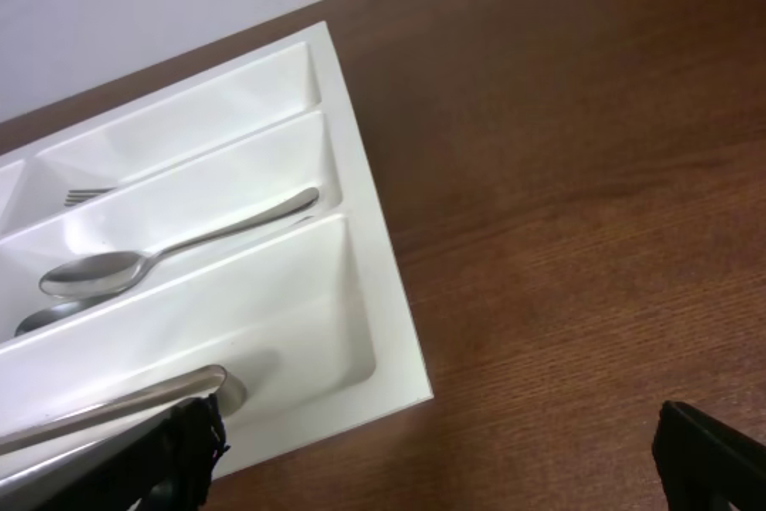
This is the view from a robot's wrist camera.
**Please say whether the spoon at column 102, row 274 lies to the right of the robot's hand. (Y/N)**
N

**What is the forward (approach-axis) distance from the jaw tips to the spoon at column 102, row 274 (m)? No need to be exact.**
The axial distance from the jaws to the spoon at column 102, row 274 is 0.20 meters.

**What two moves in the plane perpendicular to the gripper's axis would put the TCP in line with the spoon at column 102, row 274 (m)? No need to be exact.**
The alignment correction needed for the spoon at column 102, row 274 in the gripper's frame is 0.22 meters left and 0.07 meters down.

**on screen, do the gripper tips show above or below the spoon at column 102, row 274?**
The gripper tips appear below the spoon at column 102, row 274 in the frame.

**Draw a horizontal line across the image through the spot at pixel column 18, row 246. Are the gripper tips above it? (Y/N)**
N.

